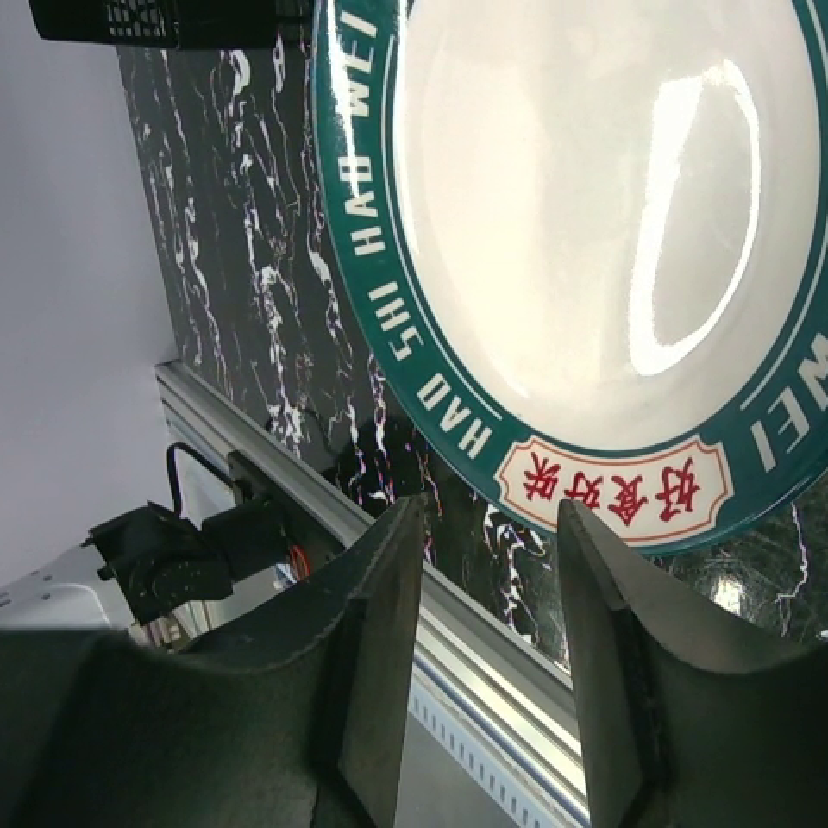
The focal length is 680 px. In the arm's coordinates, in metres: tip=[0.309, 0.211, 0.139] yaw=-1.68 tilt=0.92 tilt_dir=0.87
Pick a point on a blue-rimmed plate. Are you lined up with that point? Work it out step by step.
Blue-rimmed plate: pixel (637, 228)
Going straight down, the gripper lands at: (638, 438)
Offset right in the picture ≈ -0.016 m
Offset up in the picture ≈ 0.053 m
Picture right, in the arm's axes = (cos(yaw), sin(yaw)) = (cos(-1.68), sin(-1.68)) = (-0.109, -0.994)
Picture up, in the arm's axes = (-sin(yaw), cos(yaw)) = (0.994, -0.109)
Move = offset right · picture right + offset up · picture up = -0.016 · (-0.109, -0.994) + 0.053 · (0.994, -0.109) = (0.054, 0.010) m
New position = tip + move = (0.309, 0.211) + (0.054, 0.010) = (0.363, 0.221) m
Length of the move = √(0.054² + 0.010²) = 0.055 m
Lined up (within 0.02 m)? 0.055 ≥ 0.02, so no
